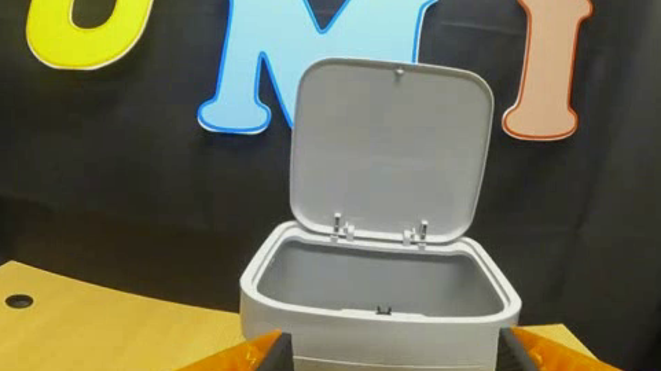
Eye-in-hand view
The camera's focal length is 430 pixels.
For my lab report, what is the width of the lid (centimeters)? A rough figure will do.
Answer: Somewhere near 19 centimeters.
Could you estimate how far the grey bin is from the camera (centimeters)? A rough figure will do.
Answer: Close to 44 centimeters.
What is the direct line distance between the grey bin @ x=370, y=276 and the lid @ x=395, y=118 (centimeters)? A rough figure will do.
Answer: Close to 19 centimeters.
